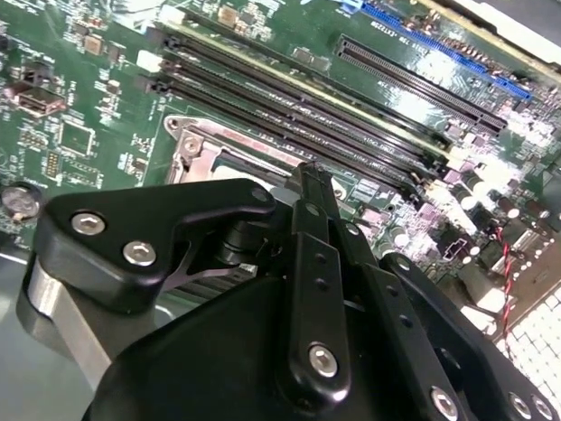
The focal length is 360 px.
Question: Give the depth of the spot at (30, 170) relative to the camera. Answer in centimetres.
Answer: 19.7 cm

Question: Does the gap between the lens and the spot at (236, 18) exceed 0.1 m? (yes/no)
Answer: yes

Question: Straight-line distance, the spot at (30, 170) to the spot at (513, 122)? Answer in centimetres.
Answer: 25.8 cm

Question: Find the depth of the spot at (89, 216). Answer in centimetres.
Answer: 7.5 cm

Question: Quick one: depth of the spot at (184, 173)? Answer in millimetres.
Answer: 189 mm

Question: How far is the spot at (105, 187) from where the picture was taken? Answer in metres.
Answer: 0.200 m

